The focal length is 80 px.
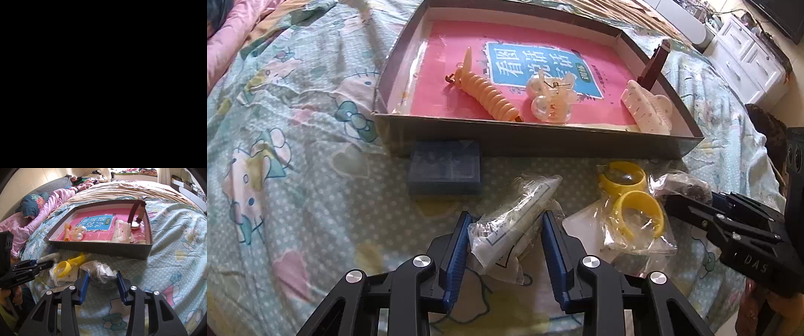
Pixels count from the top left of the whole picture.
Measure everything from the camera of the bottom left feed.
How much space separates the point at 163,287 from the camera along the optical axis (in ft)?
0.288

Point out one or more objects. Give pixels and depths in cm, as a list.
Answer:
- dark packet (102, 271): 10.9 cm

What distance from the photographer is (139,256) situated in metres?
0.132

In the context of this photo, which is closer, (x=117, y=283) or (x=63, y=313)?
(x=63, y=313)

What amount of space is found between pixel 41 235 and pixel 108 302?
463 millimetres

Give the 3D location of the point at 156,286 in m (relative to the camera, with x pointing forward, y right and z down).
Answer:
(0.095, 0.083, 0.053)

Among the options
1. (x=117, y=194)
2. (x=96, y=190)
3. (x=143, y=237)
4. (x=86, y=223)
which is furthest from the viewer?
(x=96, y=190)

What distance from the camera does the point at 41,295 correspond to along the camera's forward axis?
0.134 meters

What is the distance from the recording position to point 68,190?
2.653ft

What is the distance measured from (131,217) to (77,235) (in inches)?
5.48

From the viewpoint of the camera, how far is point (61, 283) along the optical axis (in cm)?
13.6

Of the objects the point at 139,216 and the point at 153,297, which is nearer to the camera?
the point at 153,297

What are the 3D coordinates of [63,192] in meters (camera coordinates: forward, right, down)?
(0.725, -0.522, -0.813)

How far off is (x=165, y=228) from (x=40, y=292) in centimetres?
37.0

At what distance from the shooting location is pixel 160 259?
0.123 m

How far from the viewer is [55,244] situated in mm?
196

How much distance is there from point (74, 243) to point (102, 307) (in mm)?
130

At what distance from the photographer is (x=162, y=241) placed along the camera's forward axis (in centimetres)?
13.9
